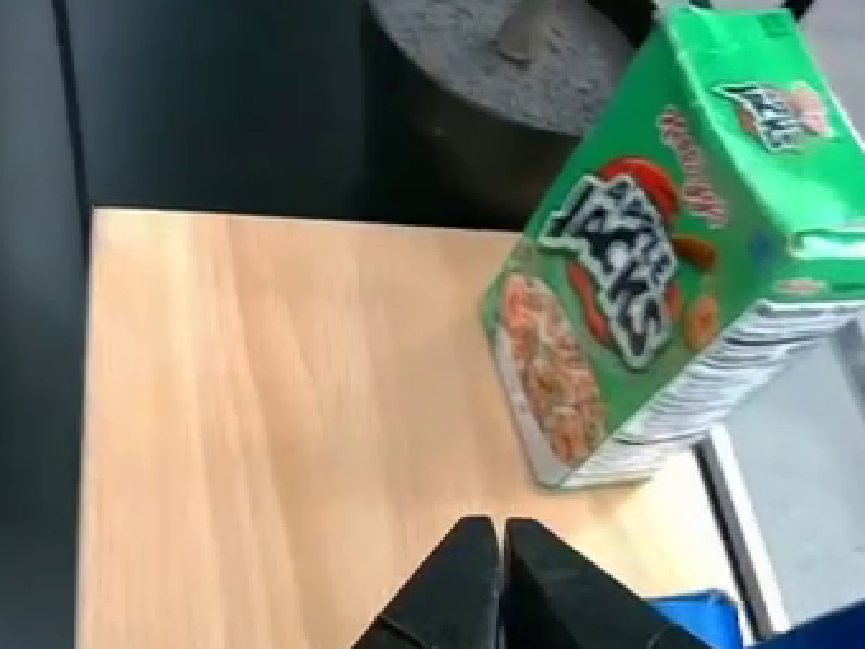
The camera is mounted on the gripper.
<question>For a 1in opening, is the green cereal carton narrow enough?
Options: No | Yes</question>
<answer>No</answer>
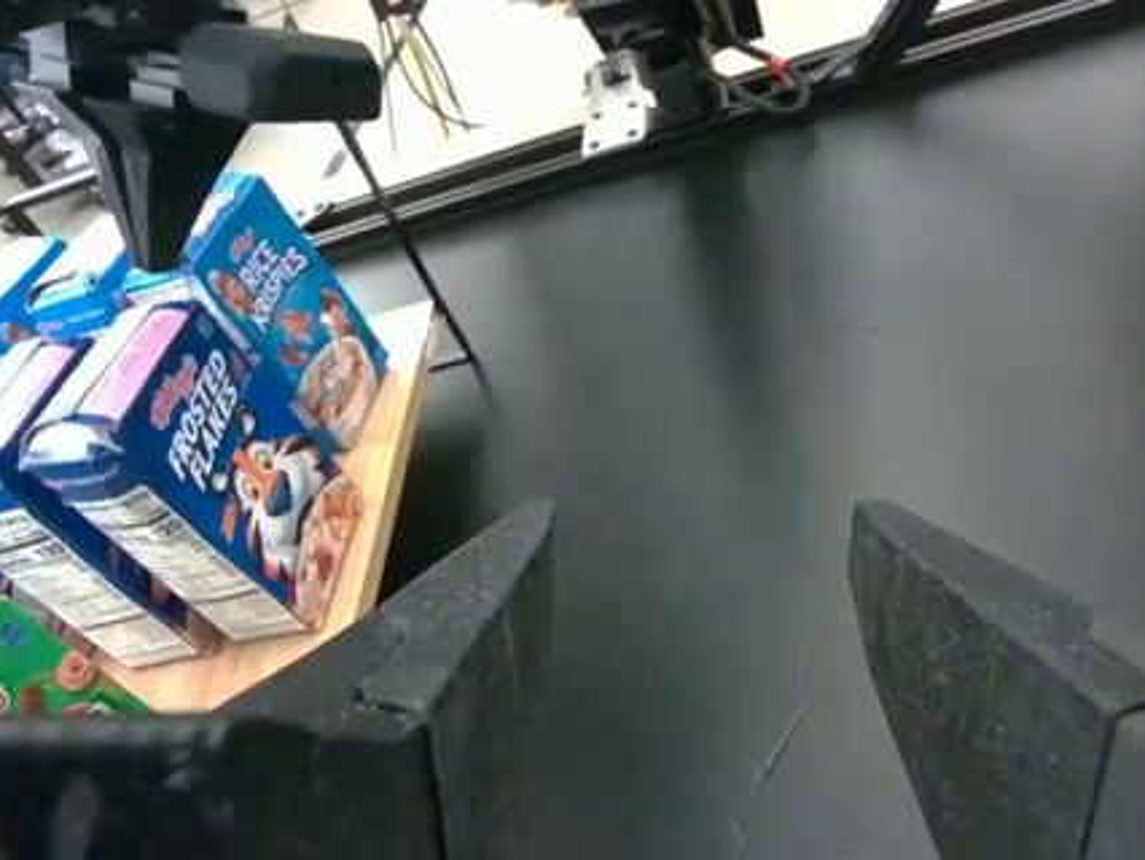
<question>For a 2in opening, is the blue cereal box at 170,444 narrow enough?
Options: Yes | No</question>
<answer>No</answer>
